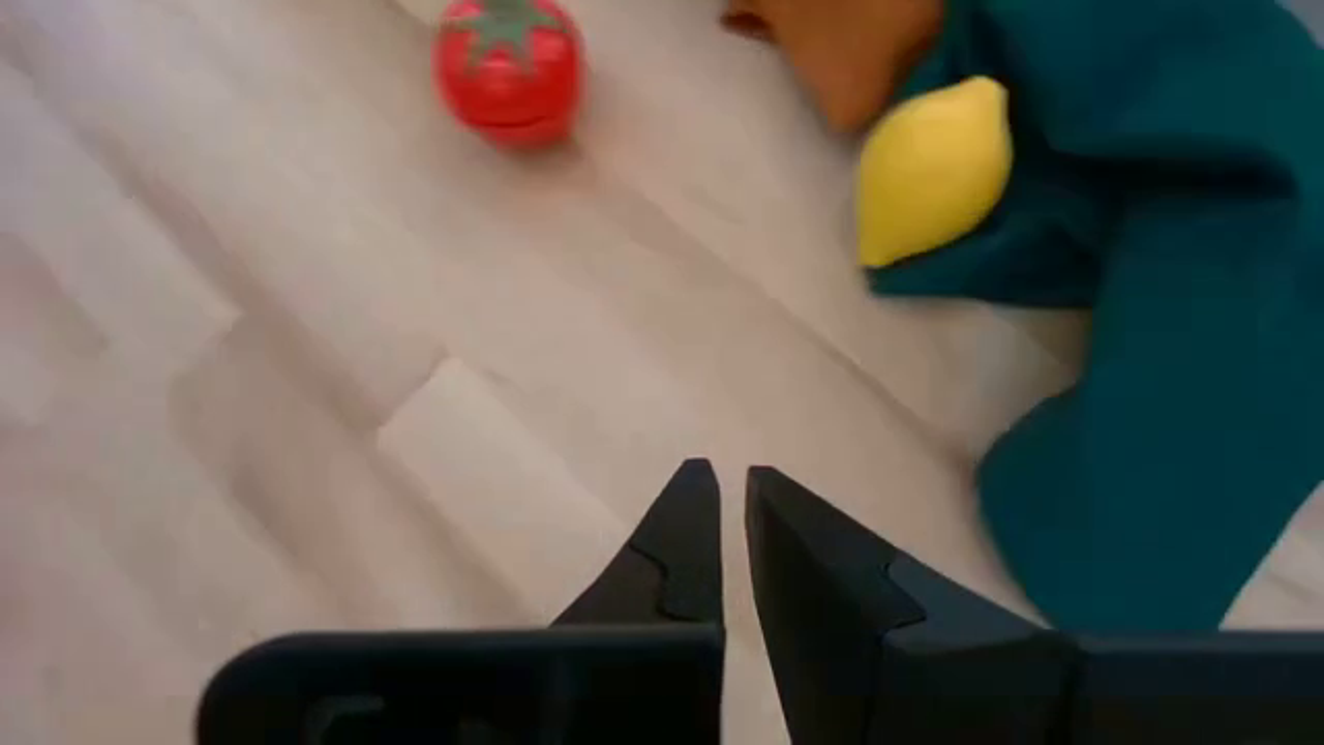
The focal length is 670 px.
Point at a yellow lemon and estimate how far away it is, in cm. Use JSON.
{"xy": [936, 162], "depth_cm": 20.2}
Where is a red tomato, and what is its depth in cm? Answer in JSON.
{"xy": [507, 63], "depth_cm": 22.3}
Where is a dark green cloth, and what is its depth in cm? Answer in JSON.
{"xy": [1151, 477], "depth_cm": 19.1}
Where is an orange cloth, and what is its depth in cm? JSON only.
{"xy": [853, 42], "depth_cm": 23.1}
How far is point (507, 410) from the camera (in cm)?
24.5
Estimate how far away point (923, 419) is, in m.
0.226
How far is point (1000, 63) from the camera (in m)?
0.206
